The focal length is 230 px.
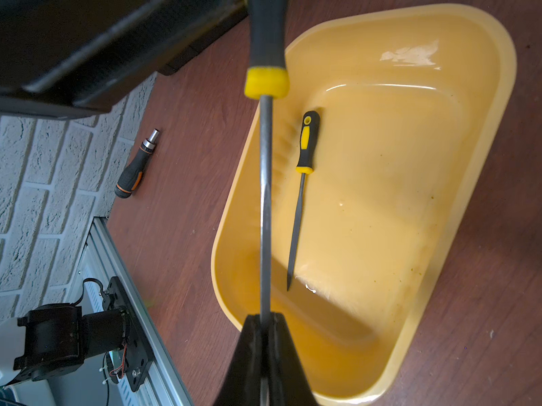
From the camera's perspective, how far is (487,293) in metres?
0.155

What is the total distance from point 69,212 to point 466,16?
0.749m

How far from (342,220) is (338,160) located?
5.4 cm

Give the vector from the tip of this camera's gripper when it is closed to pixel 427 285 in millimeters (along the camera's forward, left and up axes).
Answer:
(26, -83, 9)

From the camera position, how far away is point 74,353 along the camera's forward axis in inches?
12.89

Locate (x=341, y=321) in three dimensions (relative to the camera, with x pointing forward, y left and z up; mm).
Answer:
(203, -61, -97)

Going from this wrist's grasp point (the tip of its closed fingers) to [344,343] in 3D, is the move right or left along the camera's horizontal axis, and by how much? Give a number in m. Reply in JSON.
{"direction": "right", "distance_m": 0.063}

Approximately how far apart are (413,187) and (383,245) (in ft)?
0.161

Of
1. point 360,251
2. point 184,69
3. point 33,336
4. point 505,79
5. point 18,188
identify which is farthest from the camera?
point 18,188

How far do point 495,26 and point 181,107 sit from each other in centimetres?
41.9

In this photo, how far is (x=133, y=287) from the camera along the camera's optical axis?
44.3 centimetres

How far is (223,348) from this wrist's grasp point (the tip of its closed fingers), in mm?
231

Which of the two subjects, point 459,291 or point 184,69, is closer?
point 459,291

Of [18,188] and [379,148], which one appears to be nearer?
[379,148]

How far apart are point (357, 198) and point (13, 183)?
2.180ft

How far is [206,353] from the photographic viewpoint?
300 millimetres

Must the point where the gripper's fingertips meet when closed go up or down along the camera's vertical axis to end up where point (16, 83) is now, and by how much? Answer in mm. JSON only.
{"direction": "up", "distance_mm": 77}

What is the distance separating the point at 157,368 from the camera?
0.354 metres

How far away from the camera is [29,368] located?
0.952 feet

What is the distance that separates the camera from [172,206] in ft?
1.287

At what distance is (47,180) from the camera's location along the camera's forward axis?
49.6cm

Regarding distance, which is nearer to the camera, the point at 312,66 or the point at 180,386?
the point at 312,66

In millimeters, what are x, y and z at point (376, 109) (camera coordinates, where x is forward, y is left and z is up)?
(206, -95, 79)

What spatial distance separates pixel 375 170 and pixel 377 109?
2.06 inches

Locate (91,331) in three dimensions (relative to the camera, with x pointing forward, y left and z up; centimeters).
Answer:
(36.2, 28.7, -19.1)

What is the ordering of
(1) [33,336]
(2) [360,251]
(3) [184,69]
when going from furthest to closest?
1. (3) [184,69]
2. (1) [33,336]
3. (2) [360,251]

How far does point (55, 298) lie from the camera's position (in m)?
0.622
